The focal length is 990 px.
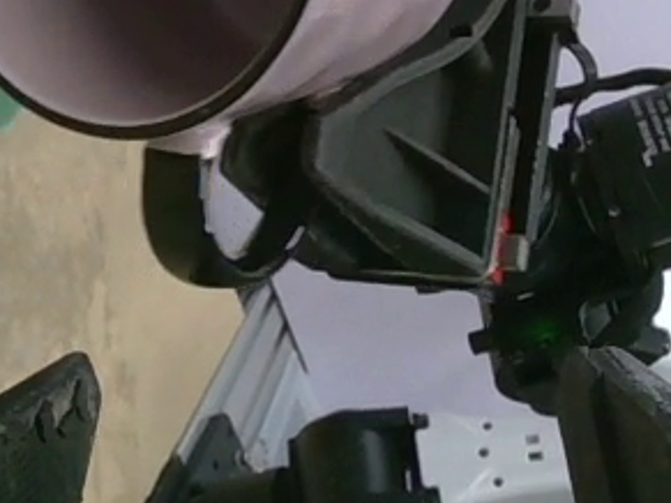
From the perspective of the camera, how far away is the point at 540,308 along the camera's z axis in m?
0.392

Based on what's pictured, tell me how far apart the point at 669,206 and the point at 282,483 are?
0.328m

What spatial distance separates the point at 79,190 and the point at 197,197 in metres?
0.443

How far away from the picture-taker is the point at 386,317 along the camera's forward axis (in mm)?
878

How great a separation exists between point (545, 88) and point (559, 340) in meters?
0.128

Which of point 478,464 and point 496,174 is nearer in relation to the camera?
point 496,174

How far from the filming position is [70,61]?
0.201 m

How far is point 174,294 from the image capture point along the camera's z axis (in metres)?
0.698

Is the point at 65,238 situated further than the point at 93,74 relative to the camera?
Yes

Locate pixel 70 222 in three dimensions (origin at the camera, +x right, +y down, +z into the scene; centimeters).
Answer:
(-15.4, -1.7, 59.0)

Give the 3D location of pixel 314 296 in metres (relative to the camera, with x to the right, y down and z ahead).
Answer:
(-0.017, 0.039, 0.882)

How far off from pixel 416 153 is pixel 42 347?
13.01 inches

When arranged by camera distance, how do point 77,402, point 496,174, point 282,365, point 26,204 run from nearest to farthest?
point 77,402 → point 496,174 → point 26,204 → point 282,365

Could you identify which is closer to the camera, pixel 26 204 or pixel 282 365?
pixel 26 204

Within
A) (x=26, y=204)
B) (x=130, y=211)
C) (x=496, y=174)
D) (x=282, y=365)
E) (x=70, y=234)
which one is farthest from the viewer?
(x=282, y=365)

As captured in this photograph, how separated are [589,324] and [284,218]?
209 mm

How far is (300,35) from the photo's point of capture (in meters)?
0.163

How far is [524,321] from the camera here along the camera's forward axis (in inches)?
15.50

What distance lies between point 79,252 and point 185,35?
378mm

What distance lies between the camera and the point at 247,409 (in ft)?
2.491

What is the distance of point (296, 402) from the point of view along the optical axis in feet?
2.824

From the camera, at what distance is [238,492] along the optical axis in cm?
60.1

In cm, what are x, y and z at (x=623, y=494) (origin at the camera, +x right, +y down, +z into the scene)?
(3.8, 3.2, 12.9)
